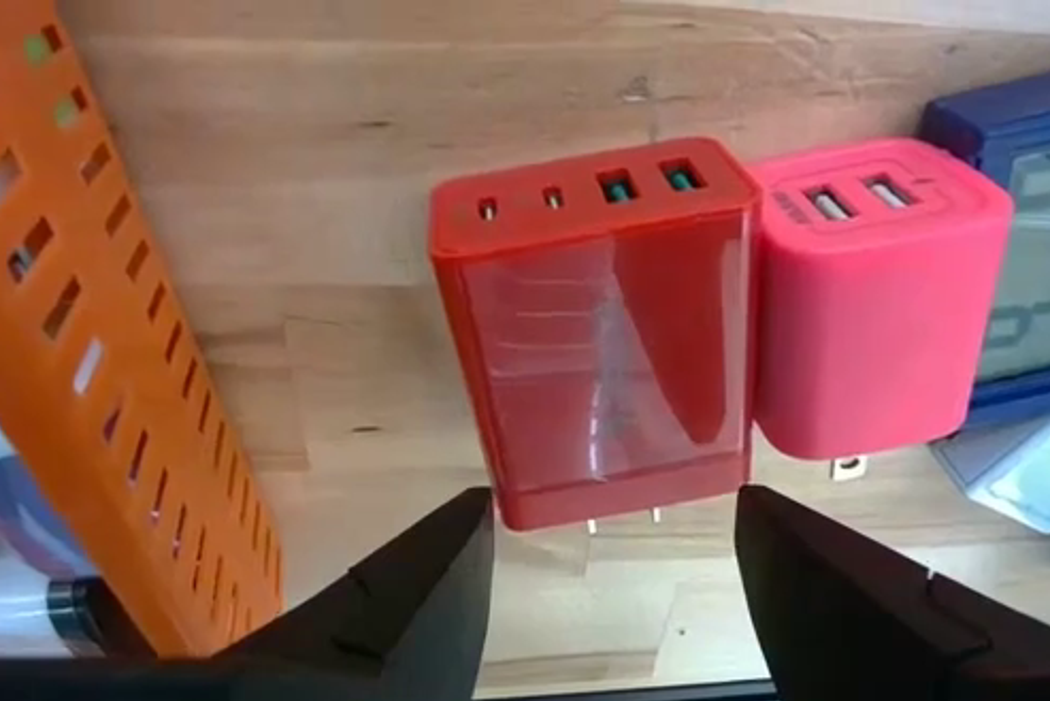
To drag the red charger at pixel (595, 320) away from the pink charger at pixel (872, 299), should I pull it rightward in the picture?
no
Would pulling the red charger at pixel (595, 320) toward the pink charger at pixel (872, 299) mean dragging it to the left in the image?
no
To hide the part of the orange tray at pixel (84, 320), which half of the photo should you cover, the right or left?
left
